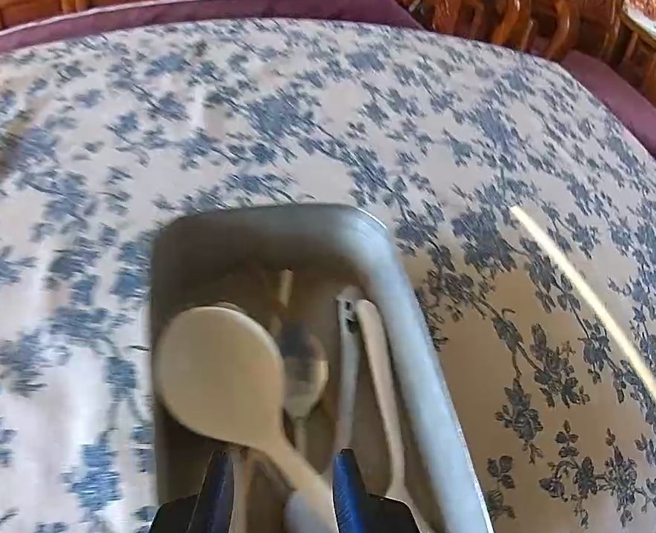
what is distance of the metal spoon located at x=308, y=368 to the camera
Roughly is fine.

The metal spoon located at x=308, y=368 appears at a camera distance of 22 cm.

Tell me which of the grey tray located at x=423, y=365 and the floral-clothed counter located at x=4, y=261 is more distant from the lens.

Depth comparison of the grey tray located at x=423, y=365 and the floral-clothed counter located at x=4, y=261: the farther is the floral-clothed counter.

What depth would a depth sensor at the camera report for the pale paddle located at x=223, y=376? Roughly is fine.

From the viewpoint of this photo, the pale paddle located at x=223, y=376 is 19 cm away.

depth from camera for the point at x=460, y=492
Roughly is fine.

The camera is separated from the point at x=460, y=492 by 17 cm.

